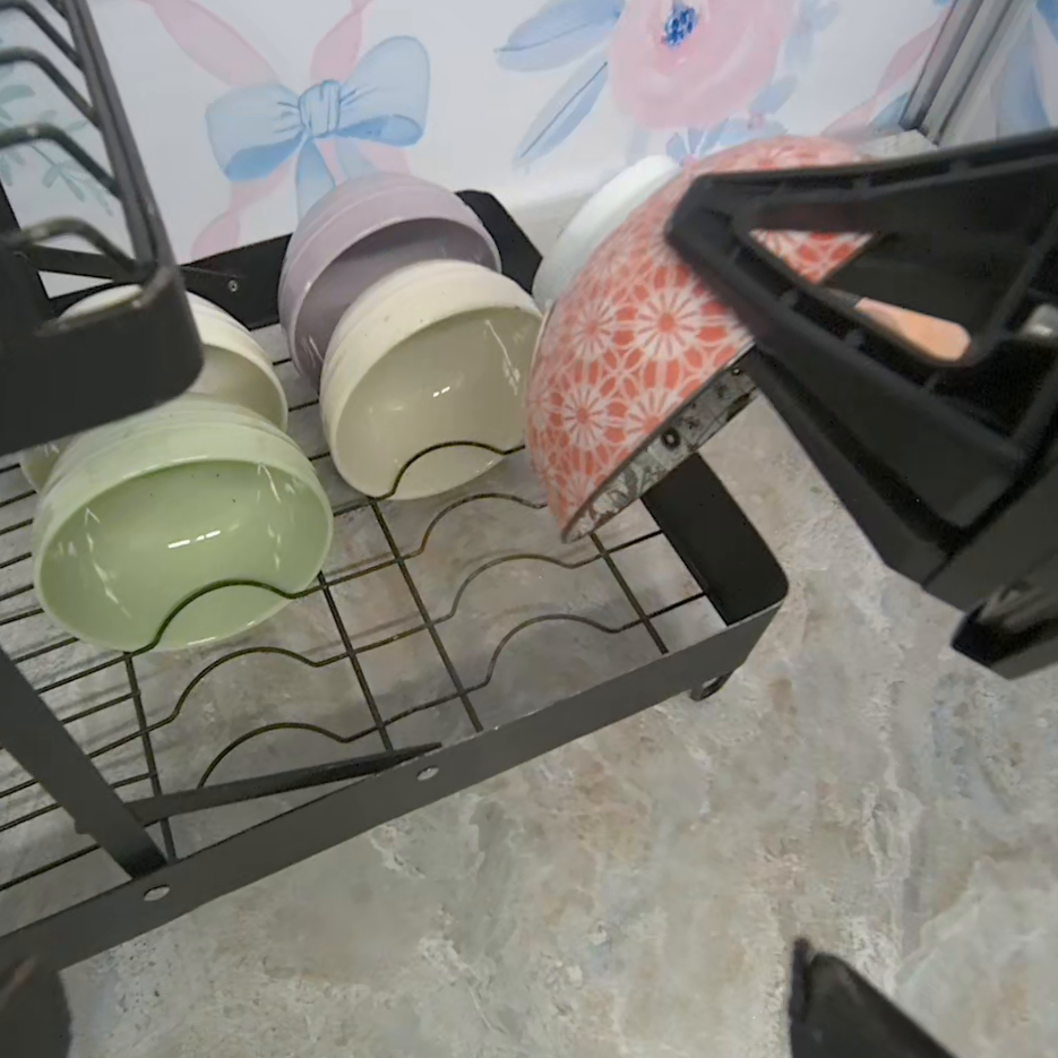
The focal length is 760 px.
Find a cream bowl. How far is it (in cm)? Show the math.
Pixel: (384, 409)
Edge pixels: (409, 497), (444, 260)
Size in pixels = sqrt((444 - 409)^2 + (497 - 260)^2) = 240 px
Actual size ≈ 11.7 cm
Distance from the camera = focal length * actual size / size in pixels = 760 * 11.7 / 240 = 37.0 cm
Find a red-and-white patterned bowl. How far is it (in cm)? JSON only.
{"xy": [641, 385], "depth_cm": 16.0}
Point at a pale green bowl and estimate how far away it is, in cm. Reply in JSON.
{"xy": [127, 578], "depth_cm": 32.9}
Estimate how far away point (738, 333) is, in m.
0.149
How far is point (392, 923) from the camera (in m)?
0.295
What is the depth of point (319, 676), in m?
0.349
